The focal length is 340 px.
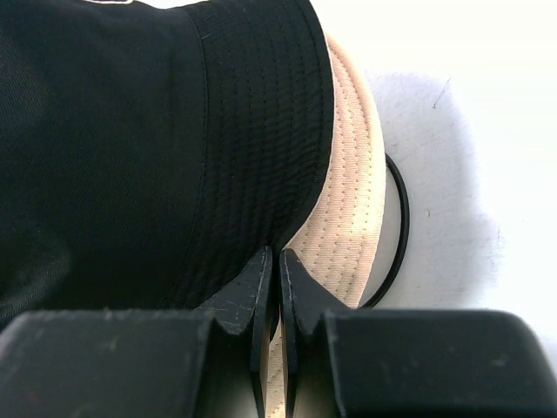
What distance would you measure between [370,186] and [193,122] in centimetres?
8.1

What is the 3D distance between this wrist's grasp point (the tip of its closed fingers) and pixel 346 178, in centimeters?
4.7

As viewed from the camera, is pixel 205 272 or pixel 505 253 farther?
pixel 505 253

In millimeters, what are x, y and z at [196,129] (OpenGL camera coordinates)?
(-33, 32, -141)

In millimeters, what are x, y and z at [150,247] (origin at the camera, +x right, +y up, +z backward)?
(-49, -15, -132)

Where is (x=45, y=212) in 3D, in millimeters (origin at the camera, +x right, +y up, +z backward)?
(-79, -2, -116)

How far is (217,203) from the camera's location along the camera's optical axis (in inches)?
5.47

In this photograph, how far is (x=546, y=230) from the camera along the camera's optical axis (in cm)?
15.5

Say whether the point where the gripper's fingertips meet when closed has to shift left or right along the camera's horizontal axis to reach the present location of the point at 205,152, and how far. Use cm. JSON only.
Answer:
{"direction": "left", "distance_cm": 2.6}

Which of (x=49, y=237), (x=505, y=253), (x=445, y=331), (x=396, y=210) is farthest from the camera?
(x=396, y=210)

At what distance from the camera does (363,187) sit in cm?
15.2

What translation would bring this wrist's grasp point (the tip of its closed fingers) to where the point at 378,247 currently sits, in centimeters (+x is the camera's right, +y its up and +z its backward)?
(7.1, -0.8, -8.0)

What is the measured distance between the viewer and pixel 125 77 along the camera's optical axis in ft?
0.435

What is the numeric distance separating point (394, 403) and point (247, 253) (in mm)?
114

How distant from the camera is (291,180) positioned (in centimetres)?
14.5

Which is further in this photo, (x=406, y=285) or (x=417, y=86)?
(x=417, y=86)

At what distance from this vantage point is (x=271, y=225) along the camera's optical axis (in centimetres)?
14.2

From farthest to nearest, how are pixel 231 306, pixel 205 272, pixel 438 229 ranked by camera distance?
pixel 438 229
pixel 205 272
pixel 231 306

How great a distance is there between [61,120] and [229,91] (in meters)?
0.064

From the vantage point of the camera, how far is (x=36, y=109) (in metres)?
0.114

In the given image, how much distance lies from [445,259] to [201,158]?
0.144m

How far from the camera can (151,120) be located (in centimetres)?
13.6

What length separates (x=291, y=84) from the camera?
148 millimetres

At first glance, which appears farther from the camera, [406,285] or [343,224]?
[406,285]

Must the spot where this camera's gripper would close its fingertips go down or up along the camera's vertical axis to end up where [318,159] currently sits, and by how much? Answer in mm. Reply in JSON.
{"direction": "up", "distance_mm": 39}

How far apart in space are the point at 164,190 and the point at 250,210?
0.114 feet
